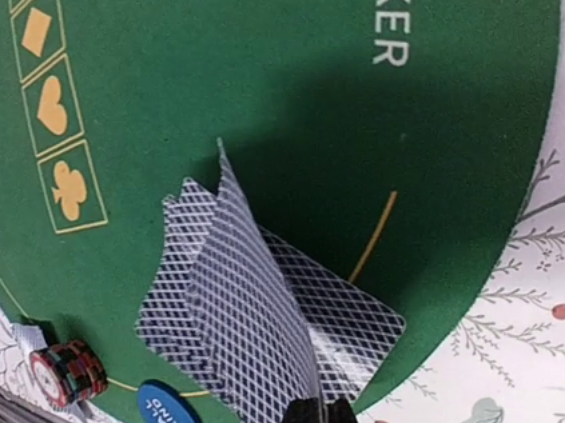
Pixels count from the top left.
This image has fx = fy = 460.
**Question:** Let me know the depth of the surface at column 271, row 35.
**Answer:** Close to 142 mm.

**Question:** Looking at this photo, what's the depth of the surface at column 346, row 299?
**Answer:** Around 146 mm.

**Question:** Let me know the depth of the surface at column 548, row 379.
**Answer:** I'd estimate 126 mm.

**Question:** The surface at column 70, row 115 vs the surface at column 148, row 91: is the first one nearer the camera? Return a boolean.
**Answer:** false

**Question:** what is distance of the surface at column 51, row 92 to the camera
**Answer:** Around 215 mm.

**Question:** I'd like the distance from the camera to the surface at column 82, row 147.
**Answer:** Roughly 210 mm from the viewpoint.

